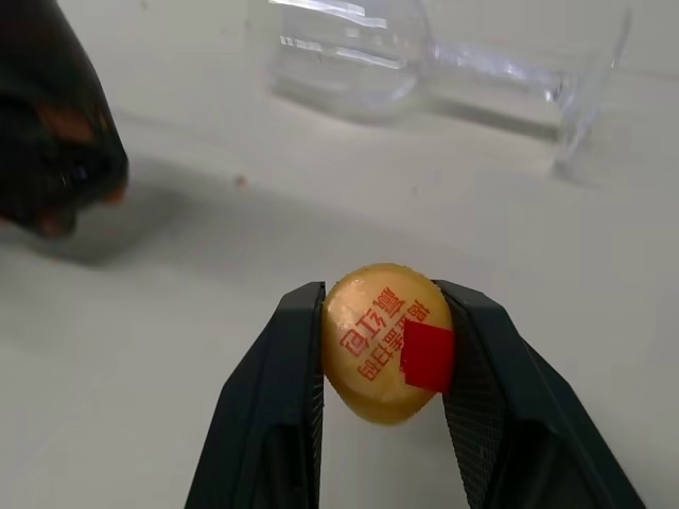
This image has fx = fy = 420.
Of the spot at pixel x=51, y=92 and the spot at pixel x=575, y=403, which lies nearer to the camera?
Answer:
The spot at pixel x=575, y=403
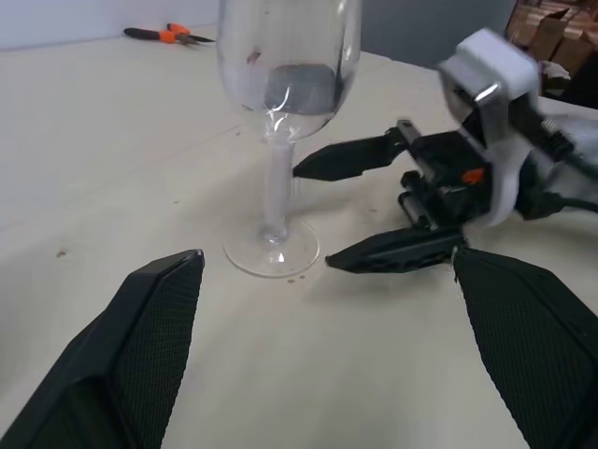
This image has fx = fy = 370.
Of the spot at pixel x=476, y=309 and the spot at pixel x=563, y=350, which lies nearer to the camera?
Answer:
The spot at pixel x=563, y=350
